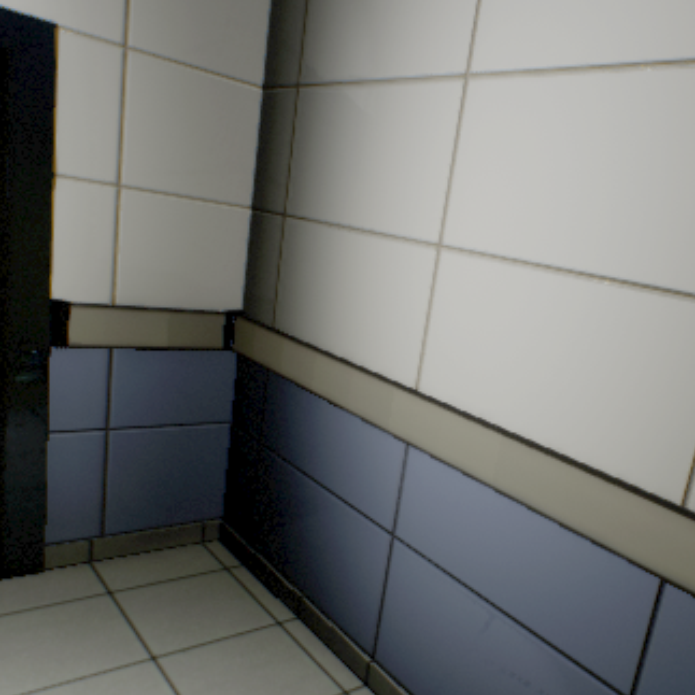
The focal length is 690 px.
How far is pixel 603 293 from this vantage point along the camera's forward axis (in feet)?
5.48

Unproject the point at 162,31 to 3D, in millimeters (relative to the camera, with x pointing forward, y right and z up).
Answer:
(2917, -669, 1185)

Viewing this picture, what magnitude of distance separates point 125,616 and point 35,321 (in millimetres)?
1187

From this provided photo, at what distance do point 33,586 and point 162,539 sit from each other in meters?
0.56

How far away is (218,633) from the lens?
273cm

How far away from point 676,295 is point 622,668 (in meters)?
0.93

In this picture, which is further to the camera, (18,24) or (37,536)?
(37,536)

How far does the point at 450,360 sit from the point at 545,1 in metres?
1.02

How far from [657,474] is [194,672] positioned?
5.96ft

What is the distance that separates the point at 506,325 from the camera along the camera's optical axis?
1944 millimetres

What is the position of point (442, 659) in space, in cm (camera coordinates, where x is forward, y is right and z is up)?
(214, 31, -102)

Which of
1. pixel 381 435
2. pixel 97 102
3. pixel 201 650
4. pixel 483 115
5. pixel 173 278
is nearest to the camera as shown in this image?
pixel 483 115

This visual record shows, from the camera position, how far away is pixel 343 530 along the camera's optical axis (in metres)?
2.63

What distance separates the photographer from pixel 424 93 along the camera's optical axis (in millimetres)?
2268

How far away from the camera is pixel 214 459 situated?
11.2 ft

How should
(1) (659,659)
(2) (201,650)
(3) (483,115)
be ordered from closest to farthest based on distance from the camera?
(1) (659,659)
(3) (483,115)
(2) (201,650)

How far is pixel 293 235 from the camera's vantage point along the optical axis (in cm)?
295

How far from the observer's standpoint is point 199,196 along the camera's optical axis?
3.12 m

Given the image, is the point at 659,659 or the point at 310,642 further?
the point at 310,642

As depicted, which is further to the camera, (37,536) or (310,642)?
(37,536)

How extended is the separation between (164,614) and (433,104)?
2.18 m

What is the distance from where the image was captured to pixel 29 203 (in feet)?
9.10

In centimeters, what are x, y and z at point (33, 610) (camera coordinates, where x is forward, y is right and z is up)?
(280, -118, -103)
